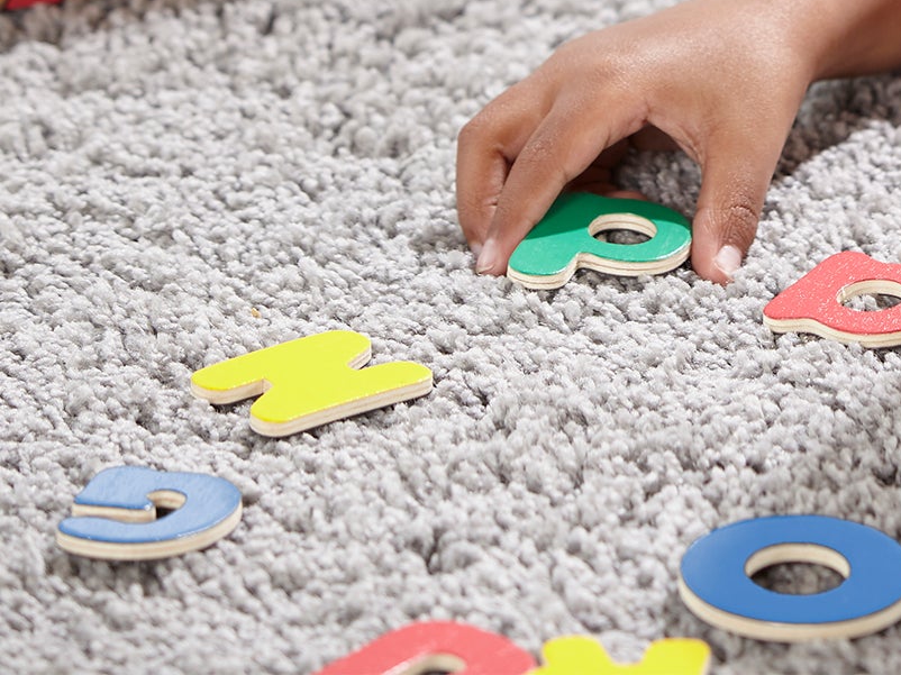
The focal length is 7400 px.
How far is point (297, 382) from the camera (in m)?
1.73
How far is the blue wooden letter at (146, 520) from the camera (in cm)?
169.0
